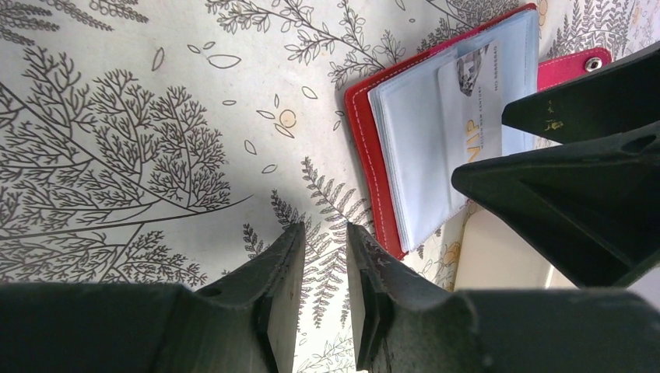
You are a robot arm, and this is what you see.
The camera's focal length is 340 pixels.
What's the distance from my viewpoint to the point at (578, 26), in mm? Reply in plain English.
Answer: I'd say 257 mm.
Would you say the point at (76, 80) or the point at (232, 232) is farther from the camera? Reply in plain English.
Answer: the point at (232, 232)
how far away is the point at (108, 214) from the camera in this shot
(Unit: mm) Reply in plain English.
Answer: 107 mm, roughly.
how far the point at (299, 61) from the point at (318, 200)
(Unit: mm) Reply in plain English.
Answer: I get 60 mm.
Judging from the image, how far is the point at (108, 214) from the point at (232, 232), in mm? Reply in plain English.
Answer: It comes to 43 mm.
